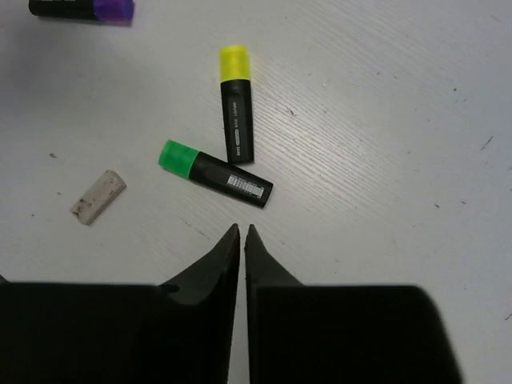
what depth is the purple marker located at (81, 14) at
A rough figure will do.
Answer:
0.30 metres
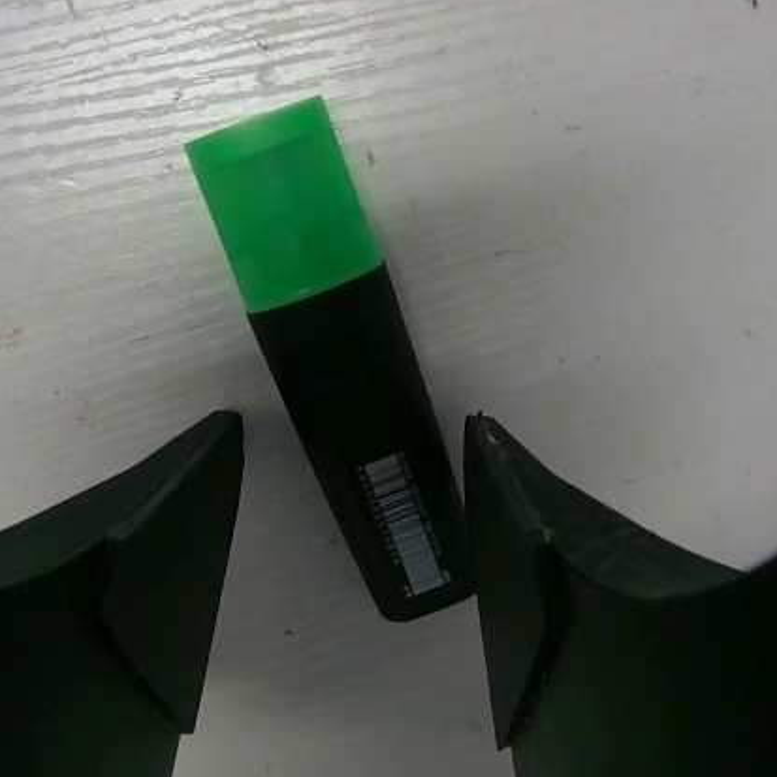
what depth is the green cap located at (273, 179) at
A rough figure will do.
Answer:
0.13 metres
